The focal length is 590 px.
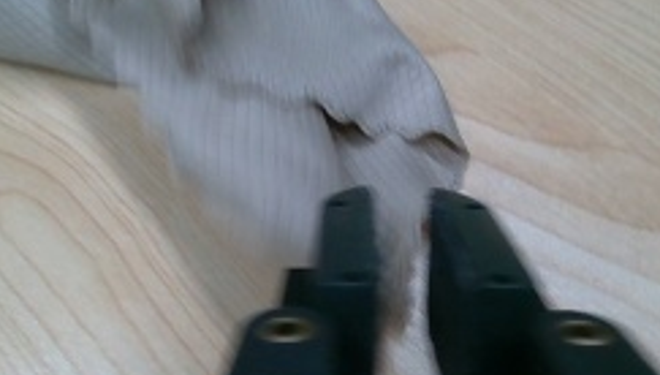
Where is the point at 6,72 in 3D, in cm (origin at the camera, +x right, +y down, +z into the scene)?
(-9.7, -3.4, 18.2)

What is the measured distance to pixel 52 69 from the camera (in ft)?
0.60

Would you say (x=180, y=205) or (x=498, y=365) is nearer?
(x=498, y=365)

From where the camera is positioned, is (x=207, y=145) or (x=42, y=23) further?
(x=42, y=23)

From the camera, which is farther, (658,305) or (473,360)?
(658,305)

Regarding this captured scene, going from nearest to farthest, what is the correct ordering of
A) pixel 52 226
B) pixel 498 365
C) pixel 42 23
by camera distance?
pixel 498 365, pixel 52 226, pixel 42 23

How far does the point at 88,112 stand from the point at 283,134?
7.4 centimetres

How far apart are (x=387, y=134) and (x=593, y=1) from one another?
4.37 inches

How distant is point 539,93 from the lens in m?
0.17

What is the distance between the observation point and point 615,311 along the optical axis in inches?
5.36

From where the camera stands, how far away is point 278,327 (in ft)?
0.23

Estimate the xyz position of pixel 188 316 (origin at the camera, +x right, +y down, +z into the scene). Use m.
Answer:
(-0.033, 0.030, 0.139)

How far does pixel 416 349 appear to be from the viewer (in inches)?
4.78

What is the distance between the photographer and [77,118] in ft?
0.56

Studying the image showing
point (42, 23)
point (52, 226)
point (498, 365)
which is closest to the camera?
point (498, 365)

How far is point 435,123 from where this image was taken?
13.4 cm

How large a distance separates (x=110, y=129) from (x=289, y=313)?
11.7cm

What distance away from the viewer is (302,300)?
3.20 inches

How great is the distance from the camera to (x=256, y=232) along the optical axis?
0.13 meters

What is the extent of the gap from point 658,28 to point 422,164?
0.367ft

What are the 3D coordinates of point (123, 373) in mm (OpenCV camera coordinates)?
(-46, 42, 132)

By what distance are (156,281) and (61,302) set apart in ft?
0.07

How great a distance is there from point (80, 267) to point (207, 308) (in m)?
0.03
